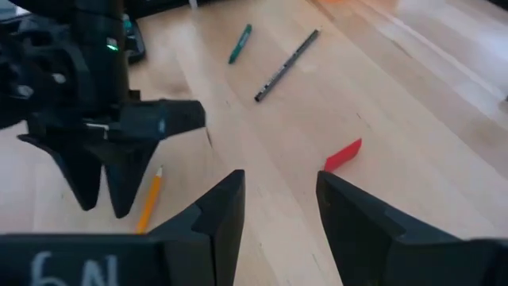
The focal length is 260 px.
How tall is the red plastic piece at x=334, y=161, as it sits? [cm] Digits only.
1.9

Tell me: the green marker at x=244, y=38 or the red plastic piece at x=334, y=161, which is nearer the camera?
red plastic piece

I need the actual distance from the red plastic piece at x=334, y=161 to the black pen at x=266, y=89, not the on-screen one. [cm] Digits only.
12.4

